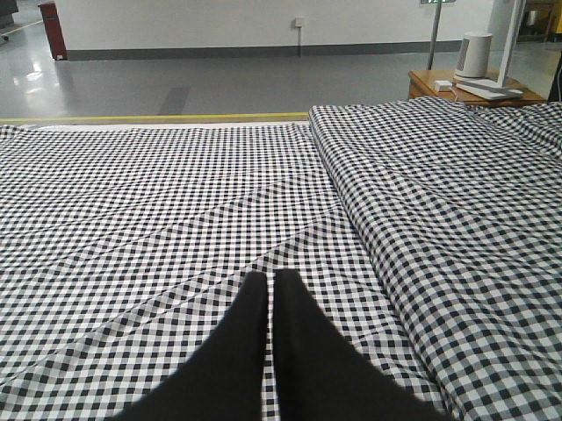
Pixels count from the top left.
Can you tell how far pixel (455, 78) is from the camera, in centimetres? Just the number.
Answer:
188
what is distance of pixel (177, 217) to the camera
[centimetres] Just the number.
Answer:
98
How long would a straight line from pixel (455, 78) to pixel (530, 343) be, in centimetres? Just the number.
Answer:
156
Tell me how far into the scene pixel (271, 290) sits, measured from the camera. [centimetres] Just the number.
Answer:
10
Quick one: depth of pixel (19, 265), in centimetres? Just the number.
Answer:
84
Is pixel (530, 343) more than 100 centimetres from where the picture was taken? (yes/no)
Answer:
No
